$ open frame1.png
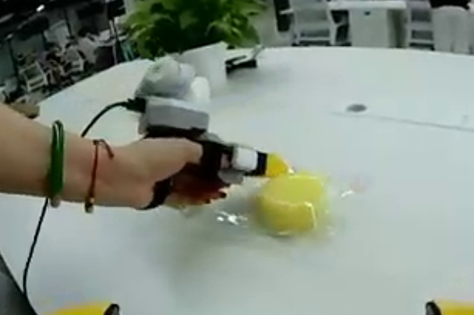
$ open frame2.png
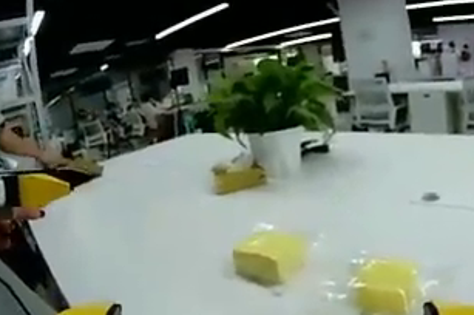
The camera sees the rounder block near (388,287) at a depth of 32.7 cm.
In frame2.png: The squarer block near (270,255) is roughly 10.4 cm across.
